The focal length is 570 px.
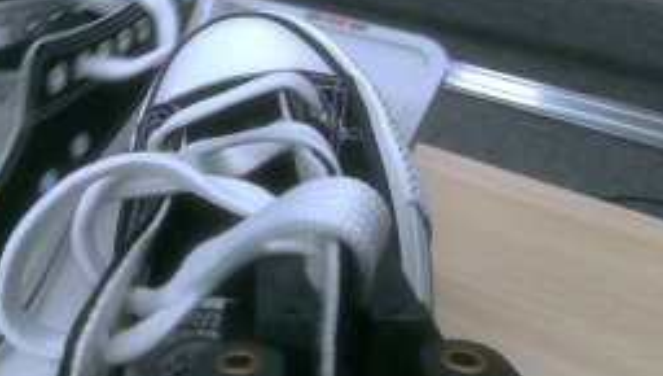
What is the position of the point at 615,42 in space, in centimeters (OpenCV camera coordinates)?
(65.1, -33.3, 142.1)

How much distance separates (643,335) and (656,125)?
1.036 meters

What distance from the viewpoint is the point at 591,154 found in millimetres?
1259

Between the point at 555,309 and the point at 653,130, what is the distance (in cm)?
103.6

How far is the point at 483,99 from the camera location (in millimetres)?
1359

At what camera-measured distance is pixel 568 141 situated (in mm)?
1282

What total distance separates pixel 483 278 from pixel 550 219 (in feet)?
0.236

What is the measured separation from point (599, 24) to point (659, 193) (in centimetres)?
47.7

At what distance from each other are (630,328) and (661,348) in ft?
0.067

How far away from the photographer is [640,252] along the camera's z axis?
0.419 m

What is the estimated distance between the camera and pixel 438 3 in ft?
5.020

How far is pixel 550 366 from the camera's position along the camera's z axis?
1.231 feet

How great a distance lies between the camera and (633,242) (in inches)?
16.68

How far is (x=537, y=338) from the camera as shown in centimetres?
38.6

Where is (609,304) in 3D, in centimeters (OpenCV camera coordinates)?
(18.6, 8.0, 39.9)

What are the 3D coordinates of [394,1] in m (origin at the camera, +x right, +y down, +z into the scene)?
(0.159, -0.485, 1.542)

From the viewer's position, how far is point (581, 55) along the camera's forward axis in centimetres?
140.5

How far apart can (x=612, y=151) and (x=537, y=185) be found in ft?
3.007
